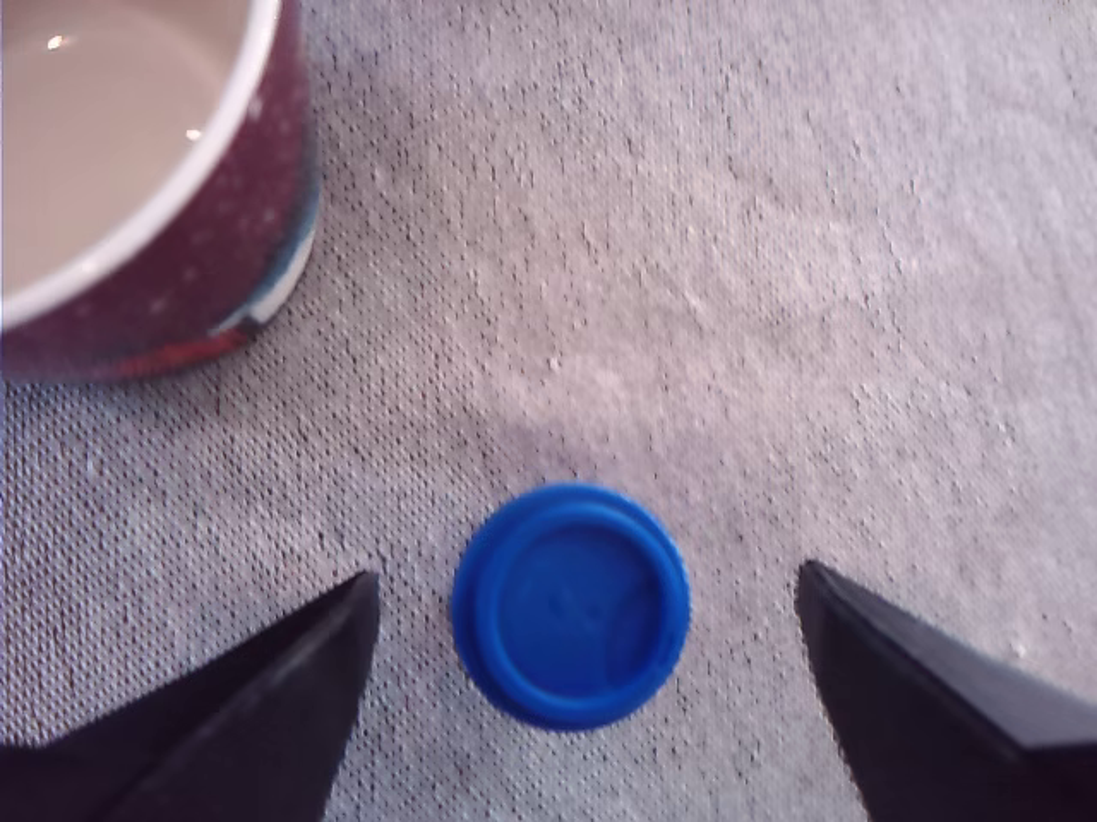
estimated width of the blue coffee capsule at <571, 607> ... 3.6 centimeters
